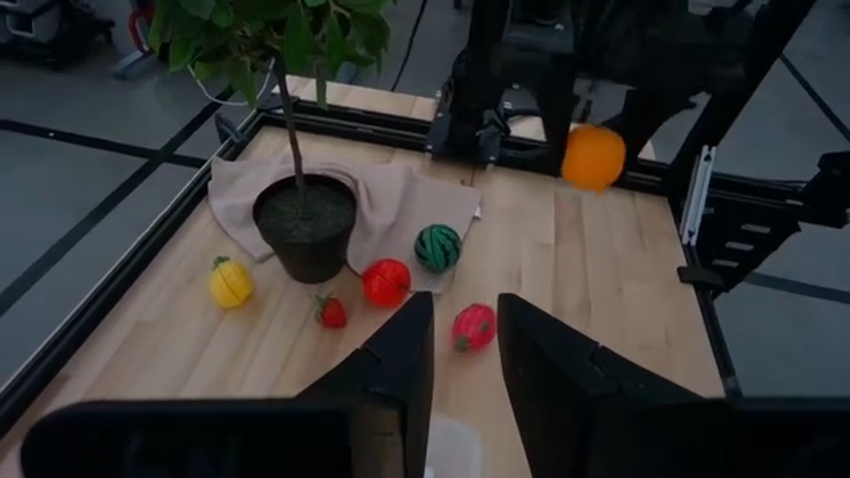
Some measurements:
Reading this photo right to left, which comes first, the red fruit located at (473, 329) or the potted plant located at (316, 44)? The red fruit
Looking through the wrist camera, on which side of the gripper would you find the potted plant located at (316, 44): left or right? Left
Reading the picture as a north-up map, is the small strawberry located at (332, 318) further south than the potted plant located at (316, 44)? Yes
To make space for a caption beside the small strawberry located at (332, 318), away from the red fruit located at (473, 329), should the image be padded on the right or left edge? Left
